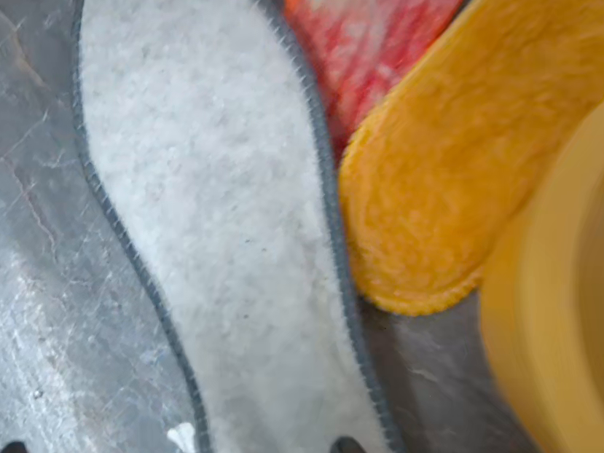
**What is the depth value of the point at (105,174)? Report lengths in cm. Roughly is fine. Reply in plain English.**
Maybe 16 cm.

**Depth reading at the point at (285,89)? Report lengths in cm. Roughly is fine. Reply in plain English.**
I'd say 17 cm.

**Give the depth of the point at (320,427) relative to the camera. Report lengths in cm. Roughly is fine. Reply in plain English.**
About 16 cm from the camera.

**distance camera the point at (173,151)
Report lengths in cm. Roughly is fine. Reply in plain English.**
Maybe 17 cm.

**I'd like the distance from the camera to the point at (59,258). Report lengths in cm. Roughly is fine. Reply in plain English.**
The camera is 17 cm from the point at (59,258).

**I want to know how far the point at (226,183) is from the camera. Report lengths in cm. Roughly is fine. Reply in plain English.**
16 cm from the camera.

